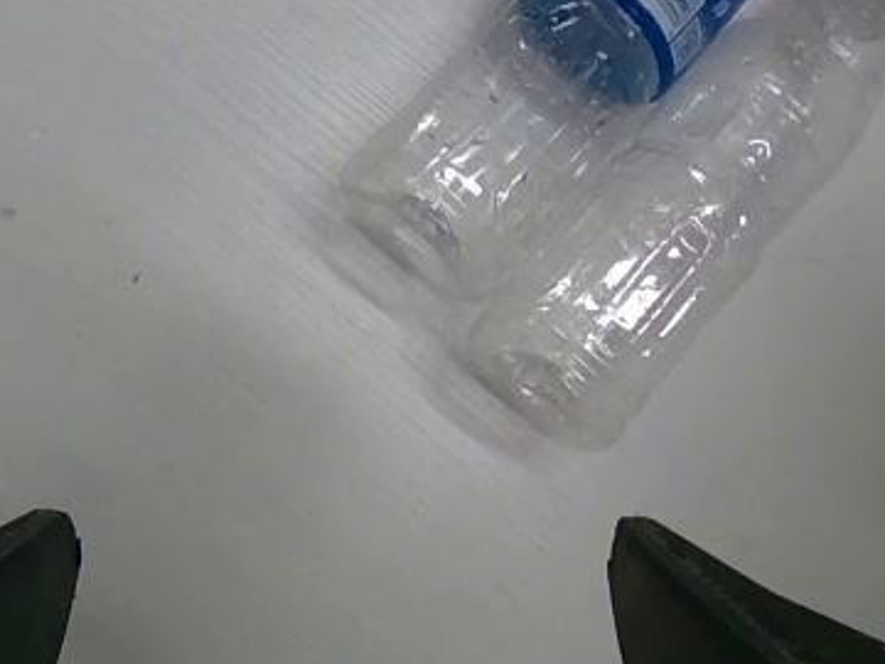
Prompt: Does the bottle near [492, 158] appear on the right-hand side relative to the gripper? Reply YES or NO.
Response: YES

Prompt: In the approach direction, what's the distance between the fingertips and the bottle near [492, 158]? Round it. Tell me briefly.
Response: 22 centimeters along the approach axis.

